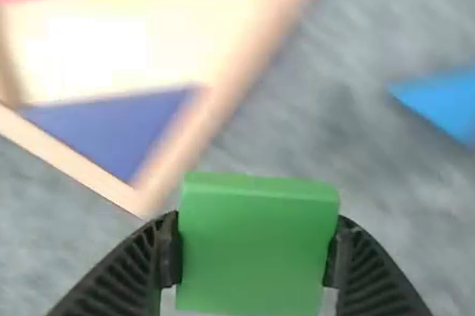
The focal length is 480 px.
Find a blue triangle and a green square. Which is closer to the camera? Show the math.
Blue triangle: at (460, 100), depth ≈ 18.4 cm
Green square: at (251, 243), depth ≈ 12.4 cm
Compare the depths: 12.4 < 18.4
Answer: green square
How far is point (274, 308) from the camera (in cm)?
13.1
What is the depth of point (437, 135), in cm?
19.7
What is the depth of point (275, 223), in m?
0.123
